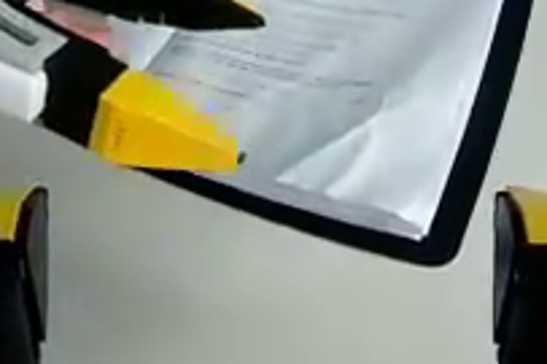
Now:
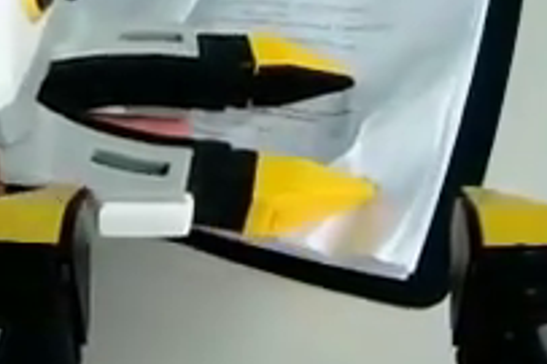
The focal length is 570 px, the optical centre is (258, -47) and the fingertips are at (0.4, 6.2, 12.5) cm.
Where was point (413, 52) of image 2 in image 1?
[430, 44]
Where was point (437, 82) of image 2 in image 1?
[452, 74]
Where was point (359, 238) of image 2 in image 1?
[373, 200]
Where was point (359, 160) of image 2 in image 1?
[378, 130]
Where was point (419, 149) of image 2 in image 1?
[433, 130]
